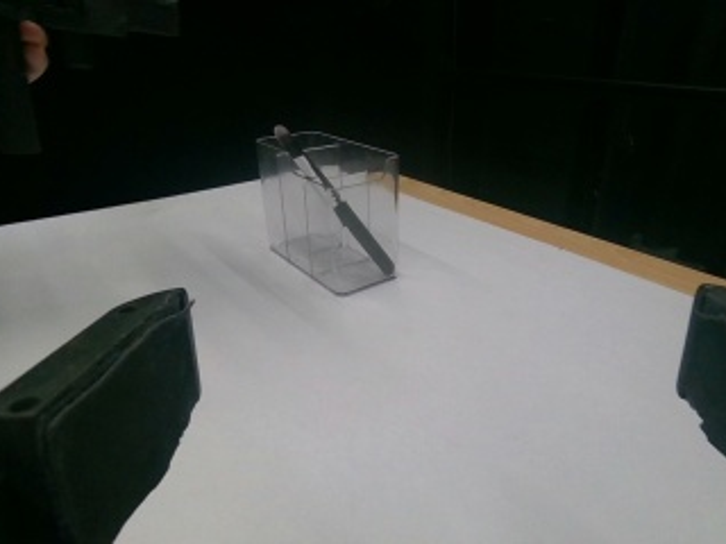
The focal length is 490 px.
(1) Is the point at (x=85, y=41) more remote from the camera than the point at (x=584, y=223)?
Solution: No.
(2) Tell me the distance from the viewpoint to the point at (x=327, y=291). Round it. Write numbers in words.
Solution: Thirty-nine centimetres.
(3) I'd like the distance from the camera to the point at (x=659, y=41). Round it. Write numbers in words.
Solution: One hundred fifty-seven centimetres.
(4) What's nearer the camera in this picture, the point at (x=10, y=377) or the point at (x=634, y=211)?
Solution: The point at (x=10, y=377).
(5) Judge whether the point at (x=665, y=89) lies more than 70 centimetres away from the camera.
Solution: Yes.
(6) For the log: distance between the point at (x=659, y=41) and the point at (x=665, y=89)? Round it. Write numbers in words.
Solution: Eighty centimetres.
